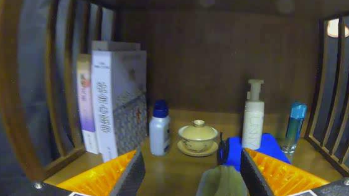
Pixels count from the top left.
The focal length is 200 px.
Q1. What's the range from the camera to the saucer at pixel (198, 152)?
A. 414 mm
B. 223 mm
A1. A.

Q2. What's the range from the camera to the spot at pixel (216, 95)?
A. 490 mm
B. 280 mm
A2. A.

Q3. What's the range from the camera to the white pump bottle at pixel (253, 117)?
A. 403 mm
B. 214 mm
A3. A.

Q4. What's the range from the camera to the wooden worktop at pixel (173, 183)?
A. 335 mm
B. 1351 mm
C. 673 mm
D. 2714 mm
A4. A.

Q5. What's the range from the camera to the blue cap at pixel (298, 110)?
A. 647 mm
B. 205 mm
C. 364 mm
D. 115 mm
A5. C.

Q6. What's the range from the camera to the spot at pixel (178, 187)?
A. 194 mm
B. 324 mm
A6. B.

